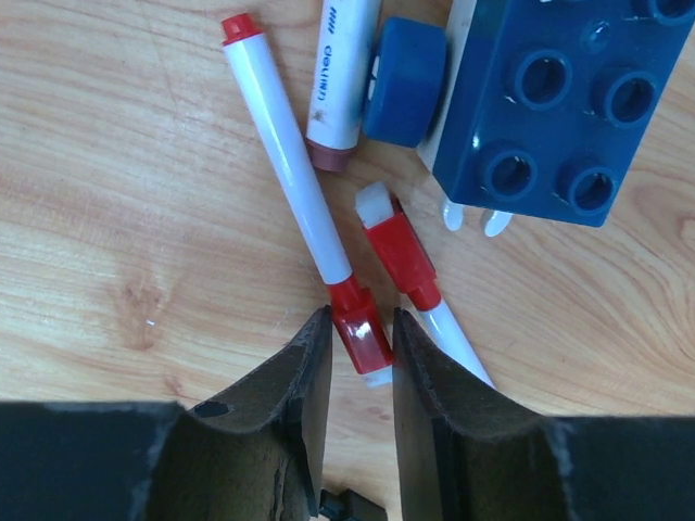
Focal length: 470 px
1. How far does the camera sit from the point at (579, 75)?
(A) 7.5 cm
(B) 2.8 cm
(C) 12.2 cm
(D) 4.6 cm
A
2. How far does the camera sit from the point at (342, 225)?
(A) 13.8 cm
(B) 24.3 cm
A
3. How far does the camera sit from the point at (182, 99)?
(A) 12.1 cm
(B) 5.6 cm
A
4. How far does the camera sit from the point at (16, 307)?
(A) 27.2 cm
(B) 51.0 cm
(C) 14.5 cm
C
